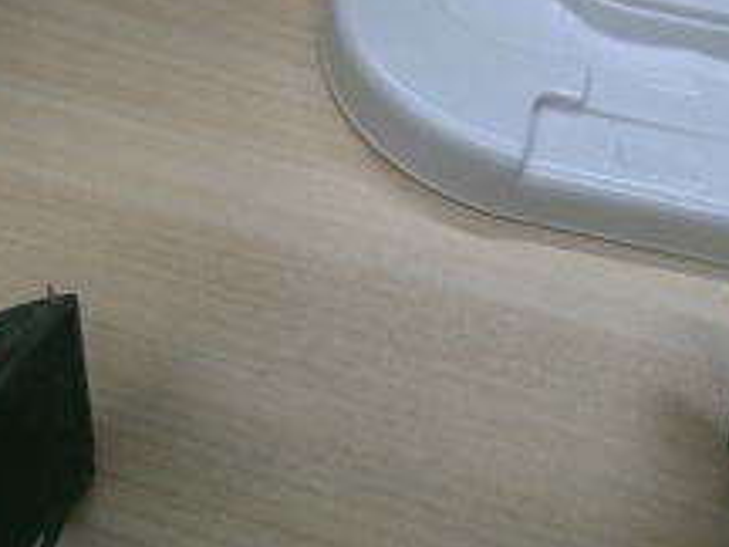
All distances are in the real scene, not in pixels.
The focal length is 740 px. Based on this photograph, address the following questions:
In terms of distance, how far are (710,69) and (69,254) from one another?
10.9cm

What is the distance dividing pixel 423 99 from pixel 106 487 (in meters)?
0.071

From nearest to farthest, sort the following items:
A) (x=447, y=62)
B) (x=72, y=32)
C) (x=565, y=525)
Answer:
(x=565, y=525), (x=447, y=62), (x=72, y=32)

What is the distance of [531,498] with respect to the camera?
0.096 meters

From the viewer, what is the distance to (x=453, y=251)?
11.4cm

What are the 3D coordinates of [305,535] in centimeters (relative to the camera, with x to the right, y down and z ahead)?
(-0.8, 3.3, 9.3)

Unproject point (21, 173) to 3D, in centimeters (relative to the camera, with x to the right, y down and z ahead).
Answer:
(-5.6, -1.6, 11.9)

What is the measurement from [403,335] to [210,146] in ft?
0.152

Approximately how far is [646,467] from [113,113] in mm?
101

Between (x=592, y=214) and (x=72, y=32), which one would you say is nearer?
(x=592, y=214)

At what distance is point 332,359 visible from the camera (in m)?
0.105

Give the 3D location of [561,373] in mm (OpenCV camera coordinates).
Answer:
(28, 14, 104)

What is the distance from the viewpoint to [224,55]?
5.22 inches

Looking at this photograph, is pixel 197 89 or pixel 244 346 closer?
pixel 244 346

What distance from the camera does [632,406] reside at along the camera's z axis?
0.335ft

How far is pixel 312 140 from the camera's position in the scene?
124 mm

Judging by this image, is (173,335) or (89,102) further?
(89,102)

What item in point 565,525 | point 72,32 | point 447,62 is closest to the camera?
point 565,525

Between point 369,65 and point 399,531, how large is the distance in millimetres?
69

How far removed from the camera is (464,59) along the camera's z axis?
115 mm

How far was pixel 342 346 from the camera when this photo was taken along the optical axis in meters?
0.106

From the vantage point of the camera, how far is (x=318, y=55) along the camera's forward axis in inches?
5.24

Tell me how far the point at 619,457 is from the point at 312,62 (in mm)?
83
